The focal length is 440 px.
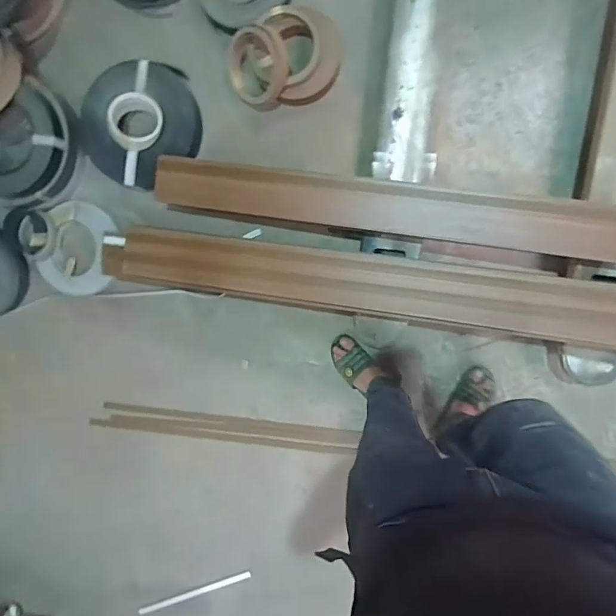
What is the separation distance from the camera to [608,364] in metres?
1.077

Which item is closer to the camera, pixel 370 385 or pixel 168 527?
pixel 370 385

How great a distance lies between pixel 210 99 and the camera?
1.271 metres

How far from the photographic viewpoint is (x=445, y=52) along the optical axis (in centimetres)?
115.3

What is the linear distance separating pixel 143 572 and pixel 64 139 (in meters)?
1.453

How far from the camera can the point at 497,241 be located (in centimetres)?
108.8

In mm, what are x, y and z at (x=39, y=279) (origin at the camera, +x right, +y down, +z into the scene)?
(-878, -93, 1438)

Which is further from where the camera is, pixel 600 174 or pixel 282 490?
pixel 282 490

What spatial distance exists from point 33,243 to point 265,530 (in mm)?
1160

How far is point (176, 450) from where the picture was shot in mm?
1542

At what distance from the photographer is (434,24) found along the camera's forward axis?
1.119 m

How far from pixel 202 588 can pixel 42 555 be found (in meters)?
0.616

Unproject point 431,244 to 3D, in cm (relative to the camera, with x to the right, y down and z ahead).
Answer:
(35.6, -18.3, 126.5)

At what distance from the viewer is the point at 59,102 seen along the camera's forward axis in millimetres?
1283

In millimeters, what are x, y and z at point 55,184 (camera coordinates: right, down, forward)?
(-762, -371, 1327)

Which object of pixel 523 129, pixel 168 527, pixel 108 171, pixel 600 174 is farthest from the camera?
pixel 168 527

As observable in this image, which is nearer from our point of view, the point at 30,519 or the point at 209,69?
the point at 209,69

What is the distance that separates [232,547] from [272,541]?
14.2 cm

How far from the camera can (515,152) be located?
1209mm

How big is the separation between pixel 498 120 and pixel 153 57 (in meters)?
1.029

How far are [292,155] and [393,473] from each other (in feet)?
3.128

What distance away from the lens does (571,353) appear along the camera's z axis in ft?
3.570

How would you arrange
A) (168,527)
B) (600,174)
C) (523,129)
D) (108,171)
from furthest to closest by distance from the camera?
1. (168,527)
2. (108,171)
3. (523,129)
4. (600,174)
